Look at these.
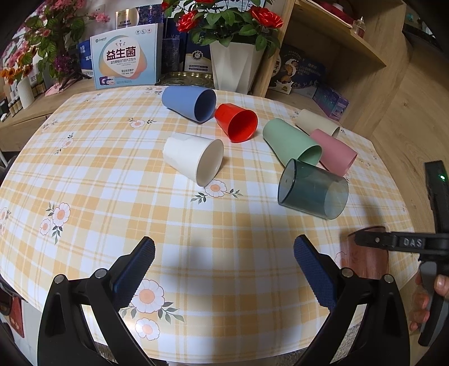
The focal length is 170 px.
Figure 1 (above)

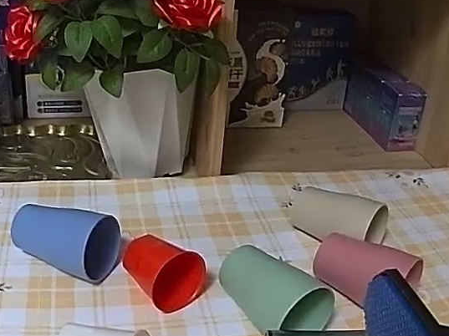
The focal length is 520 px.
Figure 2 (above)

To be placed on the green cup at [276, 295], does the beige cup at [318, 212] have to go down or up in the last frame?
down

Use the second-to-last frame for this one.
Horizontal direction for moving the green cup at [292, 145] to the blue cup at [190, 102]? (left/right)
left

